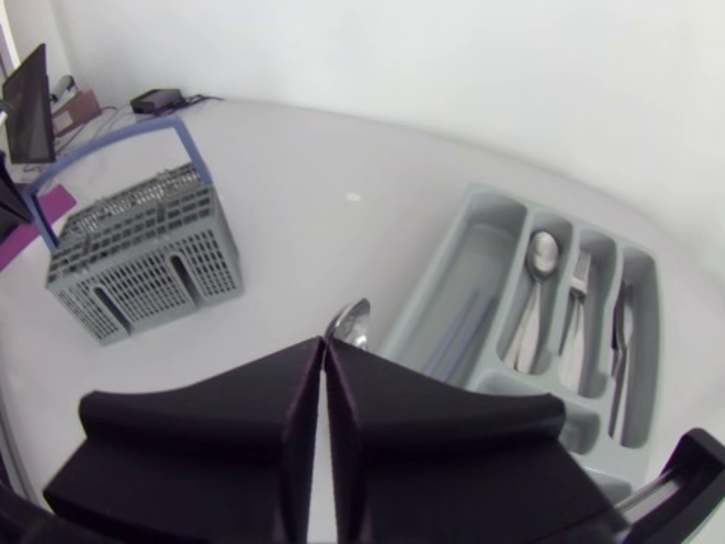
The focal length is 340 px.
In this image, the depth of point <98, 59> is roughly 123.4 cm.
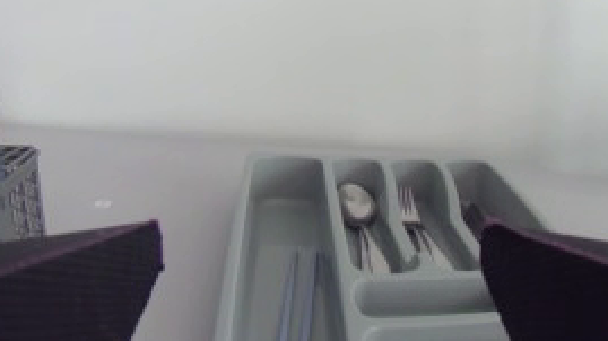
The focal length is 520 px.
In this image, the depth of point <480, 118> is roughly 80.9 cm.
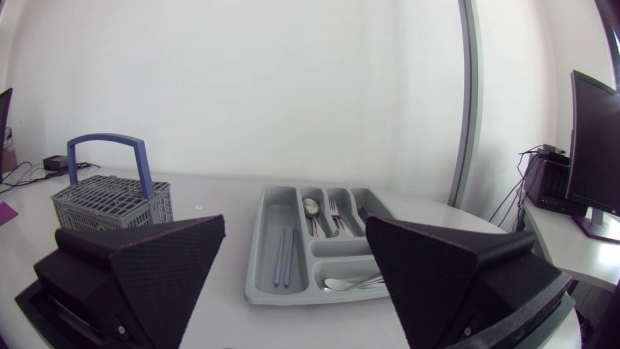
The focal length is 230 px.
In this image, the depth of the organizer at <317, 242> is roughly 36.0 cm.
